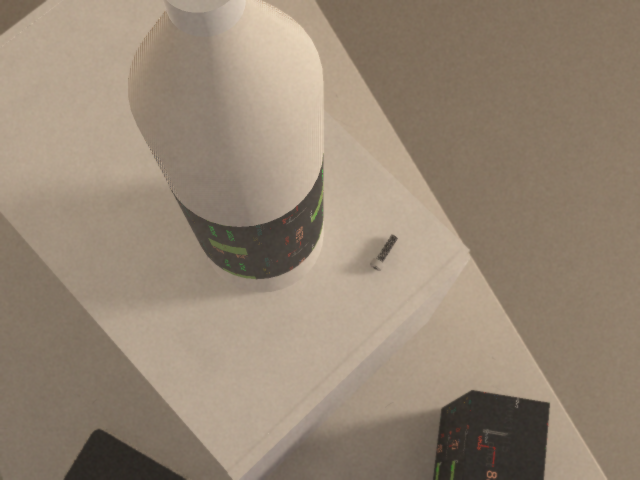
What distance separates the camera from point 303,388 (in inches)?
21.55

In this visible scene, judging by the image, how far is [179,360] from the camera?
1.815 feet

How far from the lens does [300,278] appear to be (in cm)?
56.7

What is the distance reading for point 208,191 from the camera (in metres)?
0.370

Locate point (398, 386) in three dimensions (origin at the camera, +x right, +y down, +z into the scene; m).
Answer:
(0.078, 0.146, 0.792)

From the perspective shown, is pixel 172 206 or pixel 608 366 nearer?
pixel 172 206

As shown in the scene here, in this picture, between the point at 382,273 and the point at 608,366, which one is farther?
the point at 608,366

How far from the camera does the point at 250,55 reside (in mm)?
310

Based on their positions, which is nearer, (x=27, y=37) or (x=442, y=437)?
(x=27, y=37)

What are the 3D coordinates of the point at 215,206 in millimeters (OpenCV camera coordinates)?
(-51, -16, 390)

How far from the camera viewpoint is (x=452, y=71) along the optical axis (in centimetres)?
181.5

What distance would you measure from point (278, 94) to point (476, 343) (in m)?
0.533

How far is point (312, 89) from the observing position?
0.347 m

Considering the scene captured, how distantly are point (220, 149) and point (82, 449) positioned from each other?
0.530 m

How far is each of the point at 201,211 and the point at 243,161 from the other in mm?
75

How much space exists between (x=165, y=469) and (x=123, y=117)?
1.150 feet

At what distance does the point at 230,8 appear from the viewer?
283 millimetres
